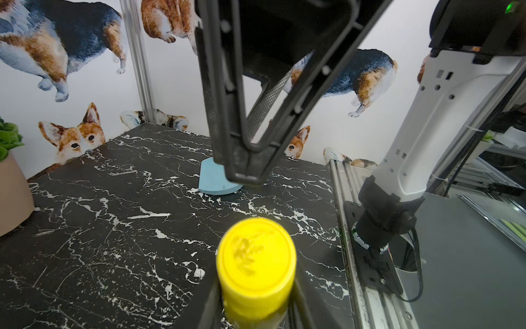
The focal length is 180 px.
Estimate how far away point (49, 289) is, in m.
0.264
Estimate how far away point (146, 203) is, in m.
0.405
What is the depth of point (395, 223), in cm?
30.6
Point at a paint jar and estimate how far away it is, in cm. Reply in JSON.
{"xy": [256, 250], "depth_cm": 7.0}
